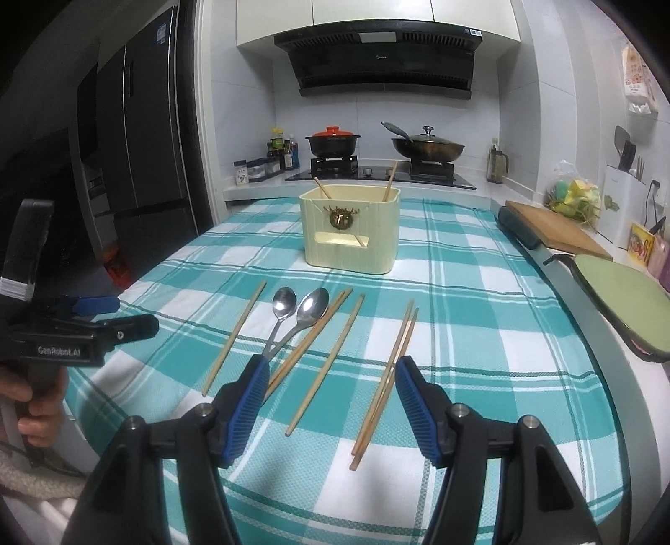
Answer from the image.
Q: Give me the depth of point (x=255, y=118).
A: about 103.7 cm
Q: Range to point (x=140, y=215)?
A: about 107.5 cm
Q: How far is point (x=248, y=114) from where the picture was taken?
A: about 97.9 cm
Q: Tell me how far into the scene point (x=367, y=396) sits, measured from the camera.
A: about 23.3 cm
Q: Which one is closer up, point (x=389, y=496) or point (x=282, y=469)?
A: point (x=389, y=496)
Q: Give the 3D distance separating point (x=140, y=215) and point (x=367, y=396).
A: about 145.4 cm
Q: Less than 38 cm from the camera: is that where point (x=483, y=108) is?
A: no
